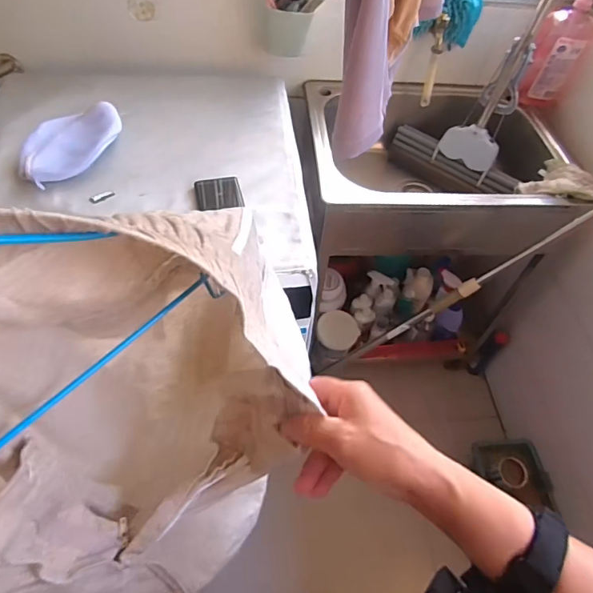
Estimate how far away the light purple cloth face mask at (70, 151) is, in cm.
78.8
